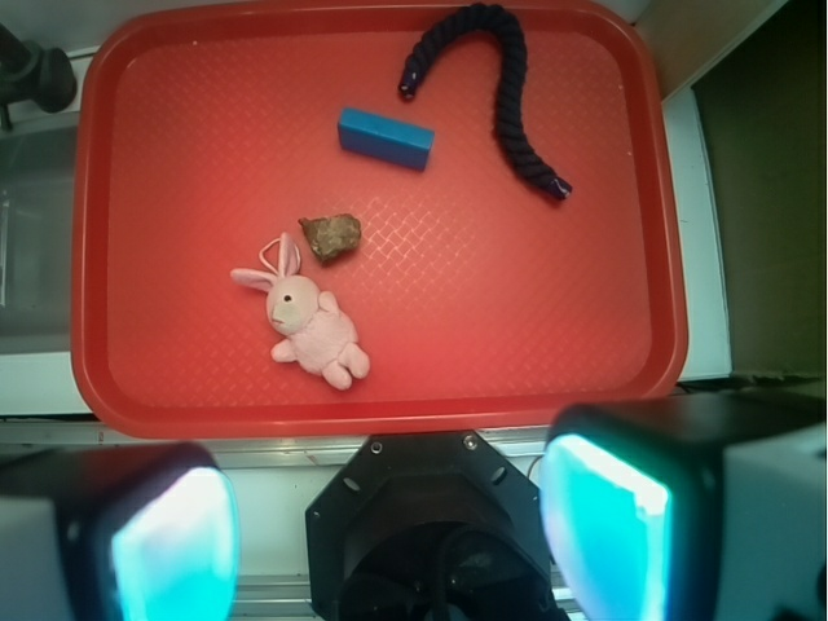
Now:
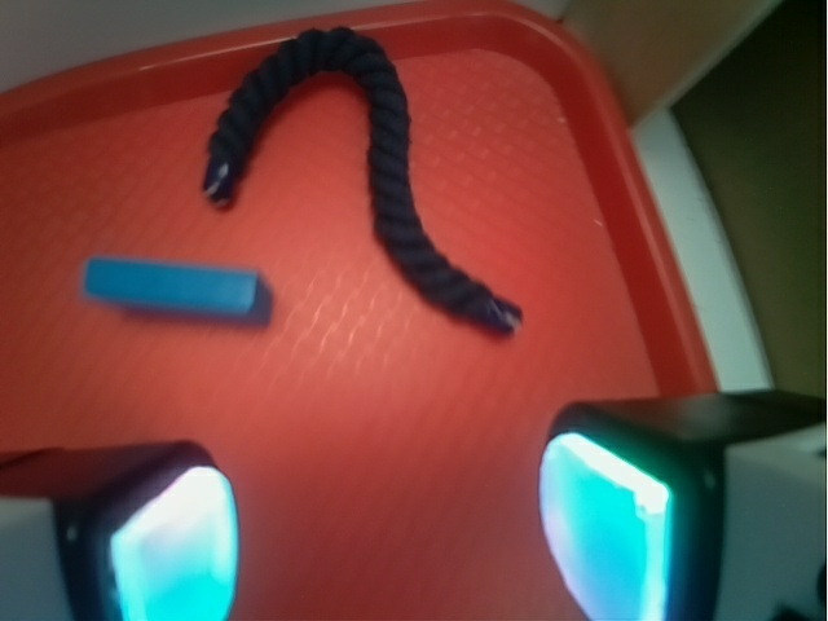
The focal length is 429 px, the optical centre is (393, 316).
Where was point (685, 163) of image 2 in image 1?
[696, 131]
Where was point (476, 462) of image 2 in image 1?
[527, 272]
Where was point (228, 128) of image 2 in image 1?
[420, 53]
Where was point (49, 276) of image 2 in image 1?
[300, 118]
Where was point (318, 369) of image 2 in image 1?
[447, 201]
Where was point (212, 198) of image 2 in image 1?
[403, 92]
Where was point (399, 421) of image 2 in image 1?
[487, 239]
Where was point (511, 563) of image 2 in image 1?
[536, 333]
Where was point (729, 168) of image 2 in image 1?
[721, 136]
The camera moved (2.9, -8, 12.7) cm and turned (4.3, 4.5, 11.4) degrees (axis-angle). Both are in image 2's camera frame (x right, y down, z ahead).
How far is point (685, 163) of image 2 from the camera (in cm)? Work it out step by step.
Same point in image 1: (696, 131)
Lens distortion: too large to triangulate
Depth by eye ≈ 20.0 cm
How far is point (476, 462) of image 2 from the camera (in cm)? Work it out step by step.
Same point in image 1: (527, 272)
Lens distortion: small
Without the rotation = (527, 272) rotated by (-4.3, -4.5, -11.4) degrees = (482, 283)
Disparity in y = 283 − 462 = -179 px
Pixels from centre = 283 − 316 = -33 px
Depth = (focal length × move down − pixels from centre × move ahead) / disparity = (429 × (-8) − (-33) × 12.7) / (-179) = (-3432 − (-419.1)) / (-179) = -3012.9 / (-179) = 16.8 cm
